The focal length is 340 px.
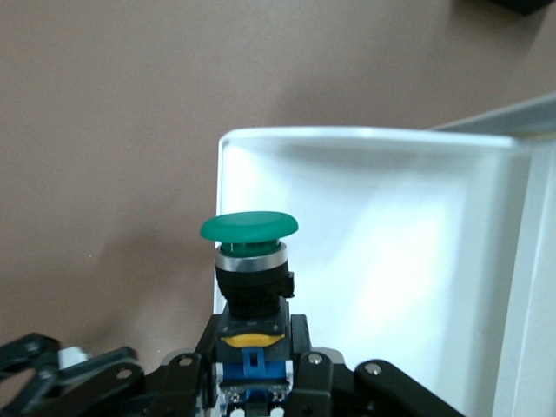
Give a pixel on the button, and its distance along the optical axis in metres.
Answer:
[249, 261], 0.126 metres

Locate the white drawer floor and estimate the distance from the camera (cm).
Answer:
(391, 261), 24.3 cm

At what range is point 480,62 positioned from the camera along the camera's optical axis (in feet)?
0.960

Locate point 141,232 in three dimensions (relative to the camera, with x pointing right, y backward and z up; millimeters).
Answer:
(-125, -302, -20)

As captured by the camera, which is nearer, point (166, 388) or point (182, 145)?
point (166, 388)

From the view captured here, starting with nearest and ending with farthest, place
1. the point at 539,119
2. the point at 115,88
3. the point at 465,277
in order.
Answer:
the point at 539,119 → the point at 465,277 → the point at 115,88

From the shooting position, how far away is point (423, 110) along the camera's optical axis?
0.298m

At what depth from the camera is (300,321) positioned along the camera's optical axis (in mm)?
151

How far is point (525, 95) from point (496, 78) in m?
0.031

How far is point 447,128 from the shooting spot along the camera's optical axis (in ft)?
0.966

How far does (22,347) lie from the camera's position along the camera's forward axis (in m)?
0.245

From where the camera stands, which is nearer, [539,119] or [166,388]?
[166,388]

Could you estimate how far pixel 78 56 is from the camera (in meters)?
0.279

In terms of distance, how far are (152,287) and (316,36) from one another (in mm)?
267

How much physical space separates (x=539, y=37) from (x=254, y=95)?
25.0cm

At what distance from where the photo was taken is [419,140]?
0.745ft

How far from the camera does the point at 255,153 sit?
9.36 inches

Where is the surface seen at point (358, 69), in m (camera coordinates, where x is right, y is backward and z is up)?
(0.068, -0.291, 0.122)

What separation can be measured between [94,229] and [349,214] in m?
0.224
